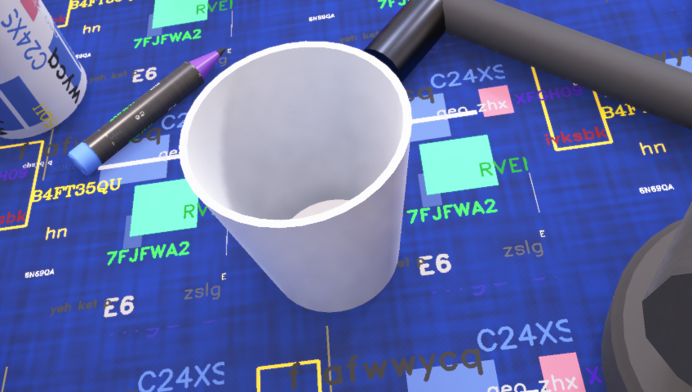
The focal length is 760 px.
<question>quick check: the marker at (142, 113) or the cup at (306, 163) closer to cam? Reply in plain English.</question>
<answer>the cup</answer>
<question>The spot at (478, 0) — depth (cm)? Reply in plain English.</question>
<answer>40.3 centimetres, roughly.</answer>
<question>Determine whether the spot at (320, 259) or the spot at (672, 254) is closer to the camera. Reply in plain English.</question>
<answer>It looks like the spot at (672, 254) is nearer.</answer>
<question>Compute the depth of the spot at (668, 371) in camera coordinates. Give it in cm. Reply in plain English.</question>
<answer>27.1 centimetres from the camera.</answer>
